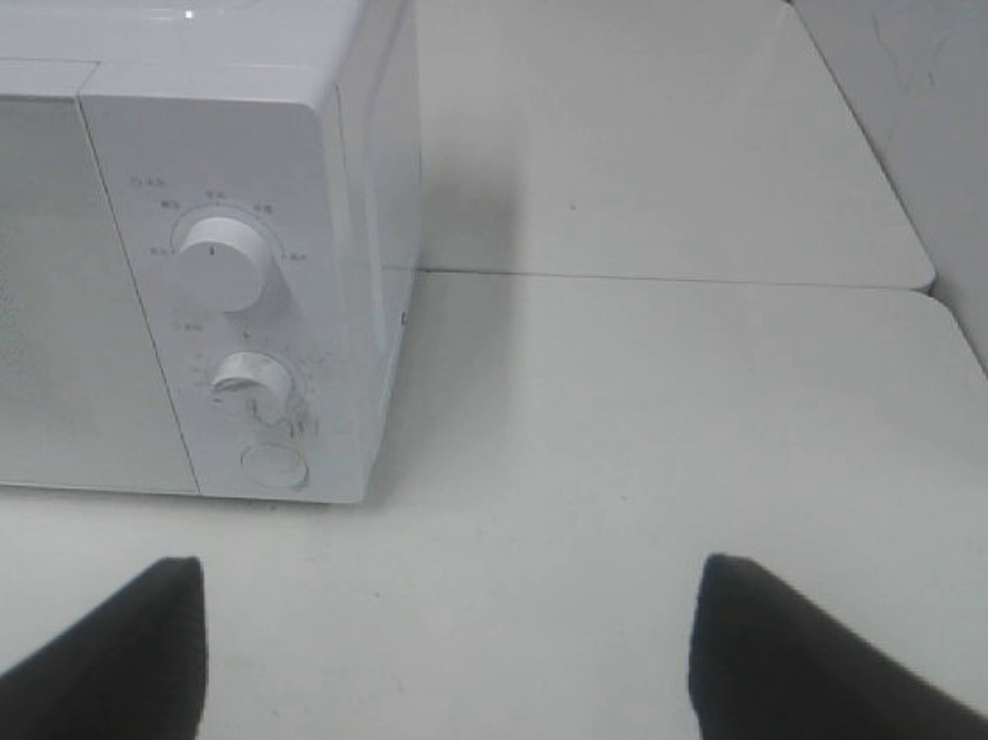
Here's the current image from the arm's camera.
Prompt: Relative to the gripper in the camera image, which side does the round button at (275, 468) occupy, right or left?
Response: left

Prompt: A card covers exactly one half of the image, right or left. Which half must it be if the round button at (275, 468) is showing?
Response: right

